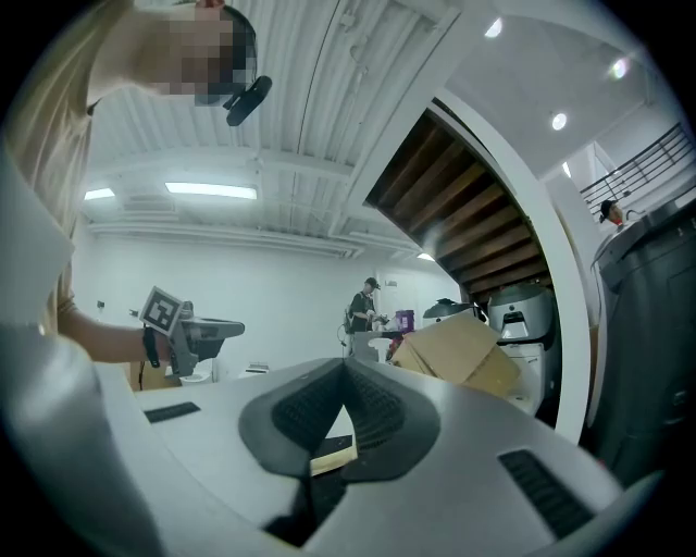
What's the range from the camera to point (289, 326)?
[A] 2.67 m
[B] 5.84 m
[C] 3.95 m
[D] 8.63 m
[A] 2.67 m
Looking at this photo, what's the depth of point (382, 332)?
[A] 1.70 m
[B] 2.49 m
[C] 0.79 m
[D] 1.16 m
[D] 1.16 m
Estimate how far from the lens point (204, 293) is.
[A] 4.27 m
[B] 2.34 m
[B] 2.34 m
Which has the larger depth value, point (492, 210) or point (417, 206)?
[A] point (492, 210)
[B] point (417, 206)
[B] point (417, 206)
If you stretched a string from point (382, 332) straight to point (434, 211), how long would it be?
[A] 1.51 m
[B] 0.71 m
[A] 1.51 m
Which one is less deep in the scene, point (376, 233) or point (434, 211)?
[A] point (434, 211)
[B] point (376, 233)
[A] point (434, 211)
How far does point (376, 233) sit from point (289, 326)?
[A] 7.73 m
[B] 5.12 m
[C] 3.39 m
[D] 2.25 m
[D] 2.25 m
